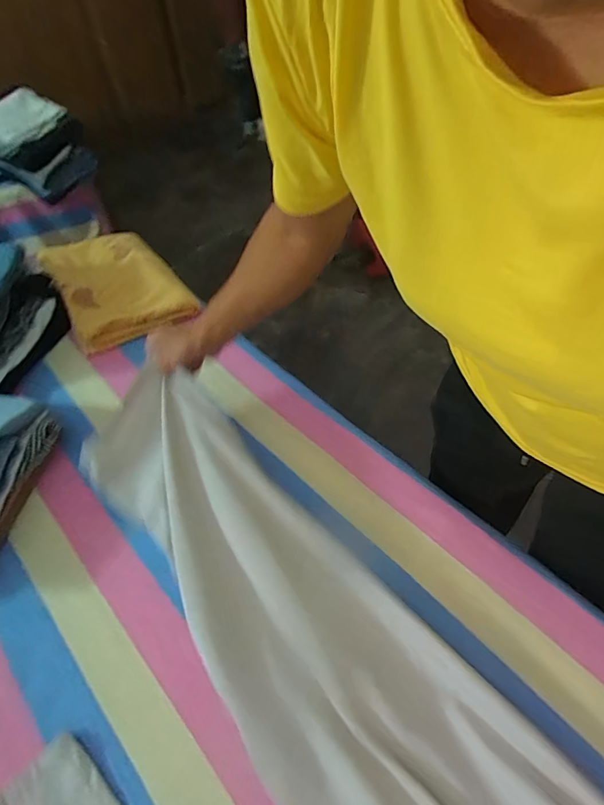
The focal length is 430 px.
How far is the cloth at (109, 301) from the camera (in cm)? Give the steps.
Edge pixels: (76, 341), (193, 294)
Real size ≈ 25.4 cm
Size in pixels = √((193 - 76)² + (341 - 294)²) = 126 px
Distance = focal length · real size / size in pixels = 430 · 25.4 / 126 = 86.7 cm
